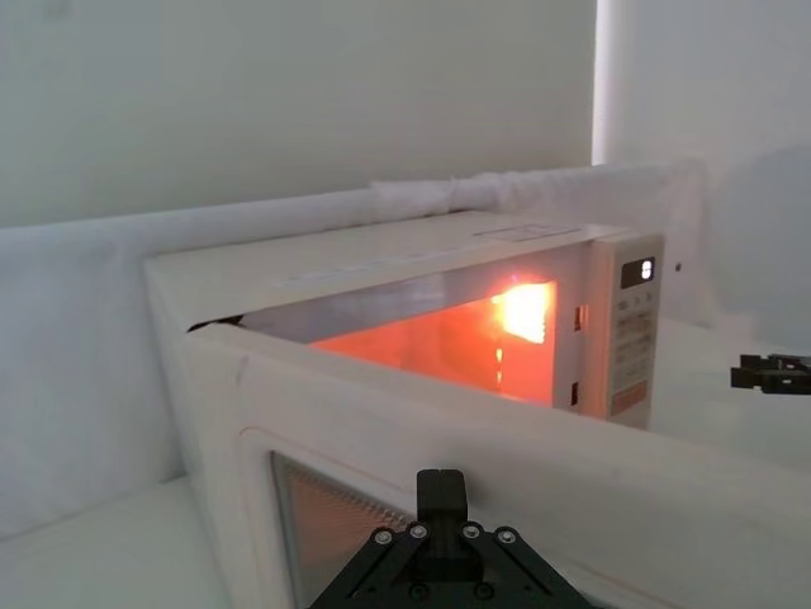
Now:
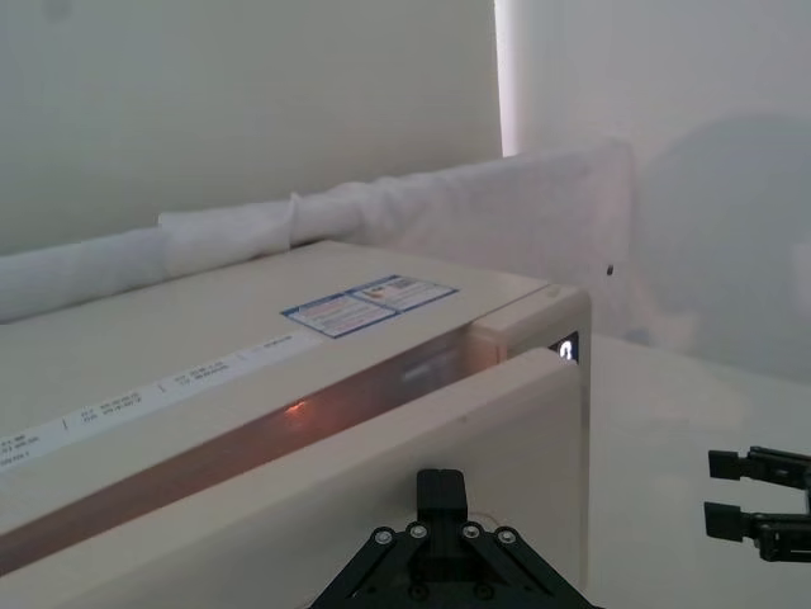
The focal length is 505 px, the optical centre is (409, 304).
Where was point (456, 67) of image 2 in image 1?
[562, 93]
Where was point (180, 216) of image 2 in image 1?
[383, 183]
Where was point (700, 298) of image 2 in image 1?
[758, 296]
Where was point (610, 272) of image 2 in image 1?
[678, 268]
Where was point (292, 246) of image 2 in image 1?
[449, 212]
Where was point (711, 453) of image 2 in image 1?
[741, 357]
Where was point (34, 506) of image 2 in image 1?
[416, 272]
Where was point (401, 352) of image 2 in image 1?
[558, 246]
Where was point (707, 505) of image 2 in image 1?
[733, 368]
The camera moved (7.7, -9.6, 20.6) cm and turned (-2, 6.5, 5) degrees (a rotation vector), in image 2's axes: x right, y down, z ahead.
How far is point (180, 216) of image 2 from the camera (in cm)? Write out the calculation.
In image 1: (383, 183)
Lens distortion: small
With the camera's turn undone = (383, 183) rotated by (2, -6.5, -5) degrees = (313, 168)
Shift in x = 313 - 180 = 133 px
Pixels from centre = 313 - 409 = -96 px
Depth = (focal length × move right - pixels from centre × move ahead) / shift = (505 × 7.7 - (-96) × 20.6) / 133 = (3888.5 - (-1977.6)) / 133 = 5866.1 / 133 = 44.1 cm
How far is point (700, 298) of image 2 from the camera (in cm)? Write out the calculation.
In image 1: (758, 296)
Lens distortion: small
With the camera's turn undone = (758, 296) rotated by (2, -6.5, -5) degrees = (677, 253)
Shift in y = 253 - 298 = -45 px
Pixels from centre = 253 - 304 = -51 px
Depth = (focal length × move down - pixels from centre × move ahead) / shift = (505 × (-9.6) - (-51) × 20.6) / (-45) = (-4848 - (-1050.6)) / (-45) = -3797.4 / (-45) = 84.4 cm
